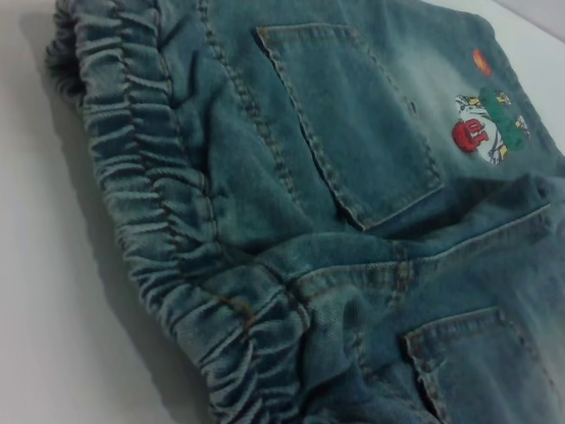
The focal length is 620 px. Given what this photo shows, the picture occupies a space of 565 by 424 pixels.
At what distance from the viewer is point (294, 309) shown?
23.0 cm

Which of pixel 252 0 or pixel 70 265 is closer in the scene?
pixel 70 265

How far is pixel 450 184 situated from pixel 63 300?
325 millimetres

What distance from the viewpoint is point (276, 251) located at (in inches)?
9.65

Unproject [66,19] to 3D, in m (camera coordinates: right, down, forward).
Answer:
(-0.076, -0.068, 0.218)

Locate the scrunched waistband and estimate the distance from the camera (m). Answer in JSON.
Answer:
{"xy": [157, 232], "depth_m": 0.218}

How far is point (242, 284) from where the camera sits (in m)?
0.222

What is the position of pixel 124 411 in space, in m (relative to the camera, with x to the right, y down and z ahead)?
(-0.051, 0.065, 0.202)

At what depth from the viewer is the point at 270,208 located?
0.267 metres

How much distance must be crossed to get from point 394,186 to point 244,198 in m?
0.167

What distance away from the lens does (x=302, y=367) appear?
233 mm

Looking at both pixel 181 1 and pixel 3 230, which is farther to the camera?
pixel 181 1

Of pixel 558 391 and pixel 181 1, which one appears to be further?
pixel 558 391

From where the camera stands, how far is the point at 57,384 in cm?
19.1

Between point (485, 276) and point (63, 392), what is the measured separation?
28.9 centimetres

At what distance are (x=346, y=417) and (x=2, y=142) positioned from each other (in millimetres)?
166

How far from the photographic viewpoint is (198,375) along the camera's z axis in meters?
0.227

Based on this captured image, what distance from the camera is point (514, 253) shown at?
0.445m
